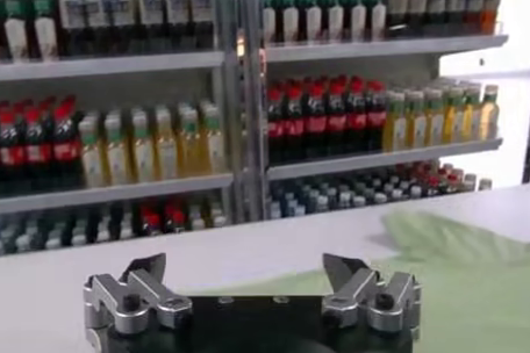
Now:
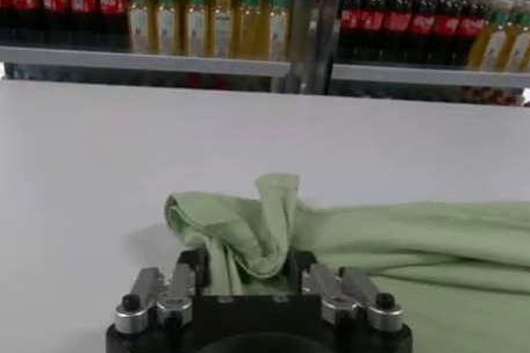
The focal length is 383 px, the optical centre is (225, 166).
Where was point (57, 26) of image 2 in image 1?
[16, 177]
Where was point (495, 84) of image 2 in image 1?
[409, 159]
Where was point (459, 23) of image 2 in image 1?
[367, 117]
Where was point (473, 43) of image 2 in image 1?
[382, 131]
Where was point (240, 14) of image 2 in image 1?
[181, 140]
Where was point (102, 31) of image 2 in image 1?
[59, 175]
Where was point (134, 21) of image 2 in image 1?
[87, 161]
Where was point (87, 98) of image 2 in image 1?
[54, 266]
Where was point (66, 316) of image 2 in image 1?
out of view
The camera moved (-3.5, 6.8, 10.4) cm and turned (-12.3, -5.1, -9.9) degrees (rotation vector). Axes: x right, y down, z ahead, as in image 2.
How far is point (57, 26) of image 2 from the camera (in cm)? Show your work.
In image 1: (16, 177)
Lens distortion: small
With the camera's turn undone = (16, 177) rotated by (12.3, 5.1, 9.9) degrees = (62, 63)
Disparity in y = 63 - 26 = 37 px
Pixels from centre = 63 - 166 = -103 px
Depth = (focal length * move down - pixels from centre * move ahead) / disparity = (383 * 6.8 - (-103) * 10.4) / 37 = (2604.4 - (-1071.2)) / 37 = 3675.6 / 37 = 99.3 cm
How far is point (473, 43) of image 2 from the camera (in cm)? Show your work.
In image 1: (382, 131)
Lens distortion: small
With the camera's turn undone = (382, 131) rotated by (12.3, 5.1, 9.9) degrees = (442, 76)
Disparity in y = 76 - 43 = 33 px
Pixels from centre = 76 - 166 = -90 px
Depth = (focal length * move down - pixels from centre * move ahead) / disparity = (383 * 6.8 - (-90) * 10.4) / 33 = (2604.4 - (-936)) / 33 = 3540.4 / 33 = 107.3 cm
